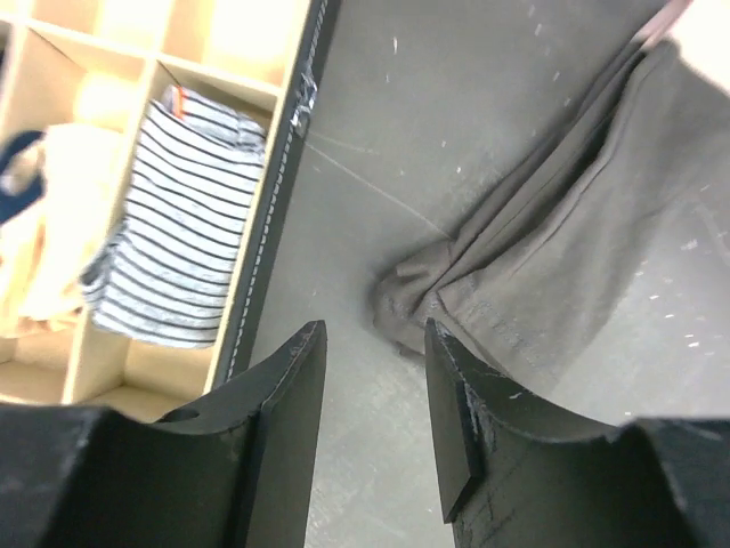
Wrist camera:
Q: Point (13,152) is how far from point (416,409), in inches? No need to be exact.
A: roughly 9 in
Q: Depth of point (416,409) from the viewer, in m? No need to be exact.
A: roughly 0.25 m
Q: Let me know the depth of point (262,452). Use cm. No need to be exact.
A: roughly 7 cm
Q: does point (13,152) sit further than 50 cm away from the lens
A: no
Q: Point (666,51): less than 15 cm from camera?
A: no
